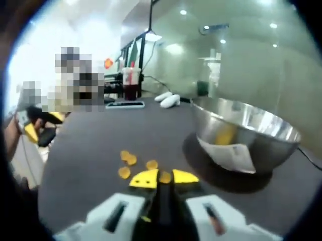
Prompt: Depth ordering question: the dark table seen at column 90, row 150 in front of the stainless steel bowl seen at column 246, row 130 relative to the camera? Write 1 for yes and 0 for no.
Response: 0

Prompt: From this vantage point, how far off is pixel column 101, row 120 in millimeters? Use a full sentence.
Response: Seen from the camera, pixel column 101, row 120 lies at a depth of 278 millimeters.

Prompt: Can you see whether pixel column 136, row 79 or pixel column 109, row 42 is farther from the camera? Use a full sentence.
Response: Of pixel column 136, row 79 and pixel column 109, row 42, the more distant from the viewpoint is pixel column 109, row 42.

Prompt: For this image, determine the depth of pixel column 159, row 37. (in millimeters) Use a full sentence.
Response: The range from the camera to pixel column 159, row 37 is 895 millimeters.

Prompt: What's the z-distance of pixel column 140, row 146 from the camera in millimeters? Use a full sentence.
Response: The distance from the camera to pixel column 140, row 146 is 186 millimeters.

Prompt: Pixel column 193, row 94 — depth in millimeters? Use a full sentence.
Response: Pixel column 193, row 94 is at a depth of 728 millimeters.

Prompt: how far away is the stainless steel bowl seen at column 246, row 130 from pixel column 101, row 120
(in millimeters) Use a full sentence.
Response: From pixel column 101, row 120 to the stainless steel bowl seen at column 246, row 130 it is 333 millimeters.

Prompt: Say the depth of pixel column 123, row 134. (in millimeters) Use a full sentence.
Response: The scene depth at pixel column 123, row 134 is 214 millimeters.

